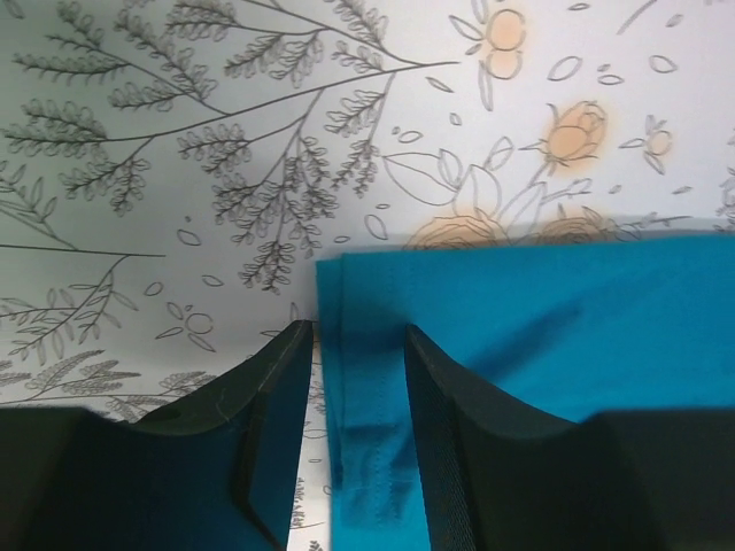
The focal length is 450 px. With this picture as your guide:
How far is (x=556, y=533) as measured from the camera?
4.2cm

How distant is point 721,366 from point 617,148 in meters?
0.112

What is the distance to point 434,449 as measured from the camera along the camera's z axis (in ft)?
0.290

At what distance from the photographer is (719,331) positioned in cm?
17.5

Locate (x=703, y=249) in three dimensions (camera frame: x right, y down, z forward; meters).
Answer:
(0.122, -0.011, 0.157)

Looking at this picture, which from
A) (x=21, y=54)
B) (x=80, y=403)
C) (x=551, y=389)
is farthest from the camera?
(x=551, y=389)

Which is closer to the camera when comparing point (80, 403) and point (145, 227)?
point (145, 227)

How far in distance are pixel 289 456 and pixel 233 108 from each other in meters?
0.092

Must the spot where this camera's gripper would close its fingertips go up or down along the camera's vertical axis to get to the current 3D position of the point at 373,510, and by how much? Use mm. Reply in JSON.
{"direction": "down", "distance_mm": 79}

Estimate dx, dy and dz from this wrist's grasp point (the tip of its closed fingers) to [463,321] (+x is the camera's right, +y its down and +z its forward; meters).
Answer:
(0.038, -0.003, 0.008)

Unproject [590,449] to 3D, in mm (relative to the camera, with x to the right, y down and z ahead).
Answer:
(19, 14, 36)

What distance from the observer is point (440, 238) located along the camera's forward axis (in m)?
0.145

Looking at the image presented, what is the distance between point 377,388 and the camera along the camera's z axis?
16.4cm

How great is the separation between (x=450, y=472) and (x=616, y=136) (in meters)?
0.120

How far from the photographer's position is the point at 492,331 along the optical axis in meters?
0.160

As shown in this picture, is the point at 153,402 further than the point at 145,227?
Yes

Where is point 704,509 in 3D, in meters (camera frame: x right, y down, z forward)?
(0.023, 0.015, 0.029)

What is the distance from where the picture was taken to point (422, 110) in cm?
12.8

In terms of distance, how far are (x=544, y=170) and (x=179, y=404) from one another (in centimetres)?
12.2

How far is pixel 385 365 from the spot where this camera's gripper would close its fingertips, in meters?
0.020

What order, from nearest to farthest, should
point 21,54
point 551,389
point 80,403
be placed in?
point 21,54, point 80,403, point 551,389

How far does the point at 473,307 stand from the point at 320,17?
3.92 inches

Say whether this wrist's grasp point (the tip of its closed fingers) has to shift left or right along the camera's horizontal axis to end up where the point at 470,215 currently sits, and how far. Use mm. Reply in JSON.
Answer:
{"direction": "right", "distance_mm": 37}

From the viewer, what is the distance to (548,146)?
137mm

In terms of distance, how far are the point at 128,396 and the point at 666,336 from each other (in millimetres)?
200

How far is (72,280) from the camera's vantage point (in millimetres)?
134

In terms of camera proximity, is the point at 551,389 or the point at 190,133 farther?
the point at 551,389
